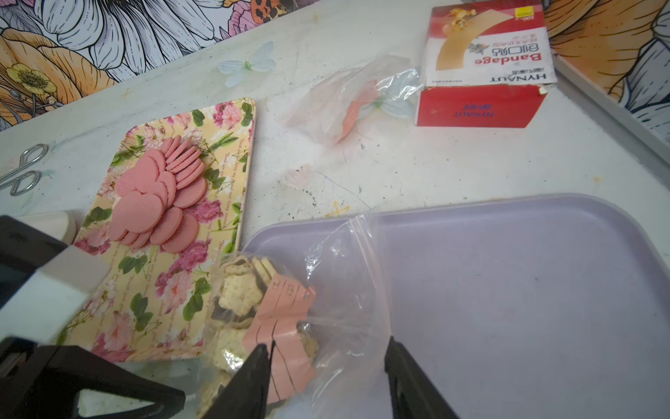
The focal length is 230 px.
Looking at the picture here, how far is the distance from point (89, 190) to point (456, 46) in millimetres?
501

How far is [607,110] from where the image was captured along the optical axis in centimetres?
24.2

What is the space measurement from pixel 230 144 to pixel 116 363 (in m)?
0.243

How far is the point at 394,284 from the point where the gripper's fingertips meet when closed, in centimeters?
11.0

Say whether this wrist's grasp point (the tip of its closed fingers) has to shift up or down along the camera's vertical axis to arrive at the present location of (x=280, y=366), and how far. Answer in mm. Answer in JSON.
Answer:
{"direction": "down", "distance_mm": 31}

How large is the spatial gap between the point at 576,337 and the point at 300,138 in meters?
0.293

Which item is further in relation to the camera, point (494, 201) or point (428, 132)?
point (428, 132)

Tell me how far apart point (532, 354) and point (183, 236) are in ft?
1.031

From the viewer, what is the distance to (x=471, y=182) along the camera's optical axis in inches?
8.61

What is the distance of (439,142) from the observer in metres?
0.247

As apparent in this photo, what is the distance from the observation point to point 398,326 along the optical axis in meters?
0.178

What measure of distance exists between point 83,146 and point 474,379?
596 millimetres

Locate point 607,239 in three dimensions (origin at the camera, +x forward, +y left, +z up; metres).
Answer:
(0.174, -0.208, -0.014)

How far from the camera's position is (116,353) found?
212 mm

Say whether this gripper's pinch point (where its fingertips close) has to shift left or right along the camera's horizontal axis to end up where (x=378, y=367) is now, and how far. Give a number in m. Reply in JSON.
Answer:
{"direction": "right", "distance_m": 0.034}

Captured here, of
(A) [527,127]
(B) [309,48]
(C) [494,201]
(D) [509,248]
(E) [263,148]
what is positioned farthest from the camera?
(B) [309,48]

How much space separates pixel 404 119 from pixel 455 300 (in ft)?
0.619

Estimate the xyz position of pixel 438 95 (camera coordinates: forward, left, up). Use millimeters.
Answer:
(227, -106, 111)

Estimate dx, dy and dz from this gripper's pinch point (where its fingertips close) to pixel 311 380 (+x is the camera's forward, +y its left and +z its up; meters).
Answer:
(0.065, 0.012, -0.051)

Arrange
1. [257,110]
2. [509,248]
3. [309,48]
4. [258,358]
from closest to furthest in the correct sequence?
[258,358] < [509,248] < [257,110] < [309,48]

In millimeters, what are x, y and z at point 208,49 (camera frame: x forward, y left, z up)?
(452, 231, 305)

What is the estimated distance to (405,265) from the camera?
196 mm

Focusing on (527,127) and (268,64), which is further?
(268,64)

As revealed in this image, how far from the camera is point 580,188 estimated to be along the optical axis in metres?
0.195

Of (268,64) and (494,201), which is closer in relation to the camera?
(494,201)

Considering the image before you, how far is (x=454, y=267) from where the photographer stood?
0.187 metres

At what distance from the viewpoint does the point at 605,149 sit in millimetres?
207
